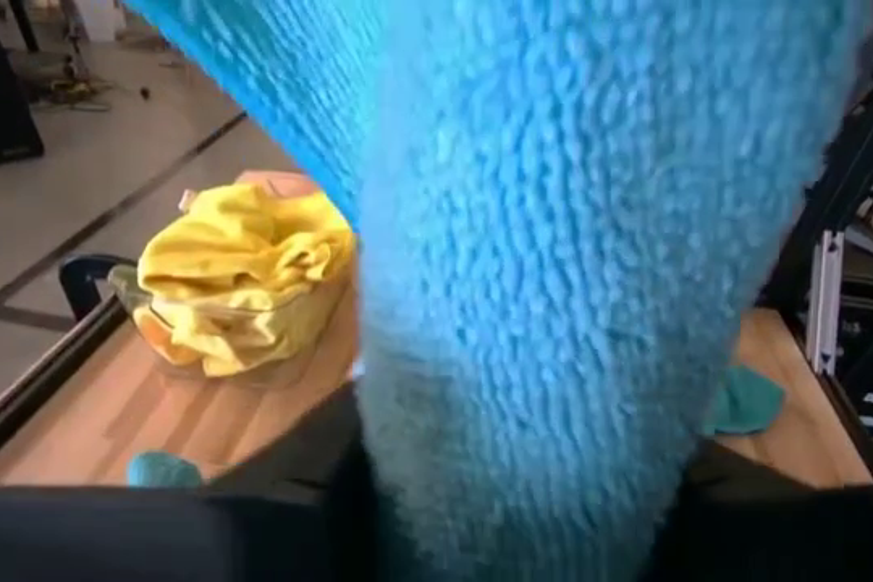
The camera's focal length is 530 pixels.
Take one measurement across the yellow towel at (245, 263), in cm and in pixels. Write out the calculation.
True size ≈ 18.9 cm
Edges: (232, 373), (255, 184)
Size in pixels = √((255 − 232)² + (373 − 184)²) = 190 px
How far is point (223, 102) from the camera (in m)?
3.625
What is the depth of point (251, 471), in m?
0.062
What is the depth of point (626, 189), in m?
0.055
